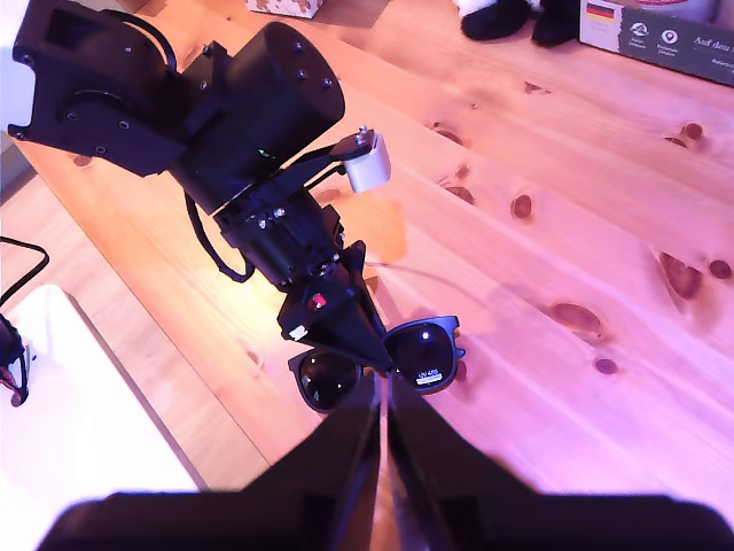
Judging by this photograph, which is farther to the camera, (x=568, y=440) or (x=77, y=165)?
(x=77, y=165)

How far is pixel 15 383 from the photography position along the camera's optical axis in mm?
485

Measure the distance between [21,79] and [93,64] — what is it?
1.27 inches

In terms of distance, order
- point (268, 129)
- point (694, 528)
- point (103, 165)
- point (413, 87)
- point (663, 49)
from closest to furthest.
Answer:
point (694, 528) → point (268, 129) → point (663, 49) → point (413, 87) → point (103, 165)

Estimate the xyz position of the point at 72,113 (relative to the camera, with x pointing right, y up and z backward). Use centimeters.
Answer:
(-14.5, 7.9, -25.0)

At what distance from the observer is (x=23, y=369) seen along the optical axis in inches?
19.48

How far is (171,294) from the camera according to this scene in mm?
515

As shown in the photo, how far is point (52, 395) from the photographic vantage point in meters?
0.477

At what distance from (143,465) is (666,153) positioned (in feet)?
1.631

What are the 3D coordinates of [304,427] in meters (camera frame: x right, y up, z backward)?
(-0.056, -0.118, -0.410)

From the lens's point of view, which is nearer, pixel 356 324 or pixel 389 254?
pixel 356 324

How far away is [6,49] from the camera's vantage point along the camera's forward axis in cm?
22.5

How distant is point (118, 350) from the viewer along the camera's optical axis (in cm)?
50.4

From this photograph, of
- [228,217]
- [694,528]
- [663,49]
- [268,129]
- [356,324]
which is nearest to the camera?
[694,528]

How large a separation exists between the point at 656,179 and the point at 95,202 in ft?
1.931

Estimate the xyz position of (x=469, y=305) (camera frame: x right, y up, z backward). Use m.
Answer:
(0.076, -0.022, -0.418)

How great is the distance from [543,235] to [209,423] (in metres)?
0.318

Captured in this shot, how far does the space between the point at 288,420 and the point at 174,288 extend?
0.635 feet

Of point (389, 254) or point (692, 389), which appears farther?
point (389, 254)

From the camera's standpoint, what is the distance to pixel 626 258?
39.9 cm

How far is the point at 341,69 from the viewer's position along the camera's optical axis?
1.972ft

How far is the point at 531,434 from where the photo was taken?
0.360 metres

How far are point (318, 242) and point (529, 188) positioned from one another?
219 millimetres
